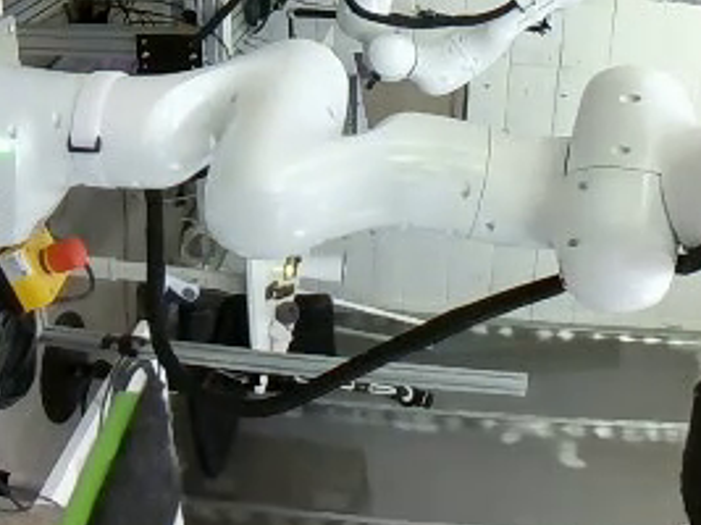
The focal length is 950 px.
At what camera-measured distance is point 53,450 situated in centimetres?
114.8

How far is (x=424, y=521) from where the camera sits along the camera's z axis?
10.715ft

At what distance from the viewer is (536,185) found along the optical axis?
2.585 ft

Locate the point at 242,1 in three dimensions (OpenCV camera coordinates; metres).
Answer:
(-0.238, -0.568, 2.024)

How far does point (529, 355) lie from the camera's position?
400.8 cm

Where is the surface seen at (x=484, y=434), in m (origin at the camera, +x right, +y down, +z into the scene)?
(0.508, 0.664, 3.600)

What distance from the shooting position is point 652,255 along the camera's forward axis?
2.332ft

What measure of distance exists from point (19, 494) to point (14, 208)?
13.96 inches

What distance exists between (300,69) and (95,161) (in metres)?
0.212

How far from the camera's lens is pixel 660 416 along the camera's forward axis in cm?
369.4

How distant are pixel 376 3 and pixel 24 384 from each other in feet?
3.641

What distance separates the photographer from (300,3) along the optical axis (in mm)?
2421

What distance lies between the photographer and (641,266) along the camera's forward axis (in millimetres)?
713

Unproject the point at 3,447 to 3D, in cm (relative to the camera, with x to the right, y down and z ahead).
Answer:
(-40.9, 22.5, 106.9)

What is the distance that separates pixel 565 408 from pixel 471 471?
540mm

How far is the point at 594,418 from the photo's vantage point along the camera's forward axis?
3681 millimetres
